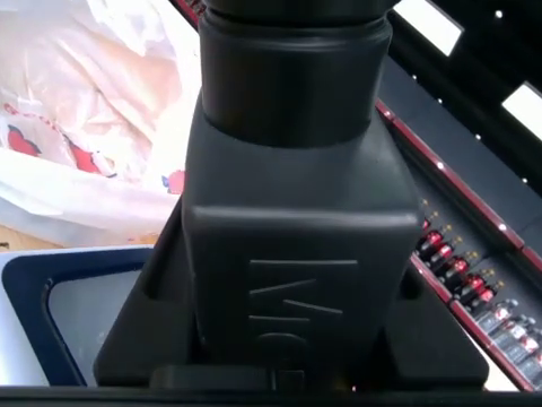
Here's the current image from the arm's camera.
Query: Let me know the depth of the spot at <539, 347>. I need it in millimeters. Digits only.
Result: 1910
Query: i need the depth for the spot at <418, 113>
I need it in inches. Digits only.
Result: 84.9
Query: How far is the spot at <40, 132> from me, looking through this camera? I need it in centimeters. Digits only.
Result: 30.3
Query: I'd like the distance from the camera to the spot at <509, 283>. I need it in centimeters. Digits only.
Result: 198.0
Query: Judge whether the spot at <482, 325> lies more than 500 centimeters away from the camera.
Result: no
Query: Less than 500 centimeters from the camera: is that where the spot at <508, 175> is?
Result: yes
